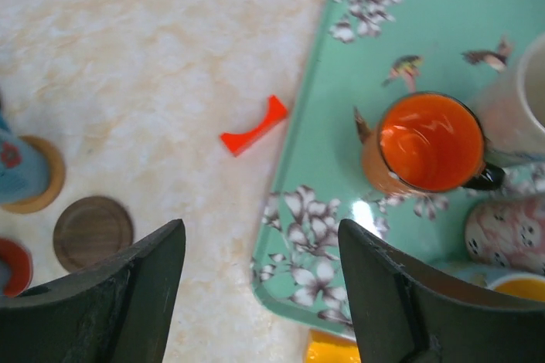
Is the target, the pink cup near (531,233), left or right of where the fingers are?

Right, I think.

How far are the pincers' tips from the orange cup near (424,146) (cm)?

Roughly 27.0 centimeters.

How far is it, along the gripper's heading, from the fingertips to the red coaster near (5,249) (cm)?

10.0 centimeters or so.

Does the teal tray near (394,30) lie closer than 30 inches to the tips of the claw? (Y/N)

Y

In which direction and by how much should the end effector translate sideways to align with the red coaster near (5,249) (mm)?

294 millimeters left, approximately.

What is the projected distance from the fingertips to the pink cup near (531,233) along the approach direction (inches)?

About 2.0 inches.

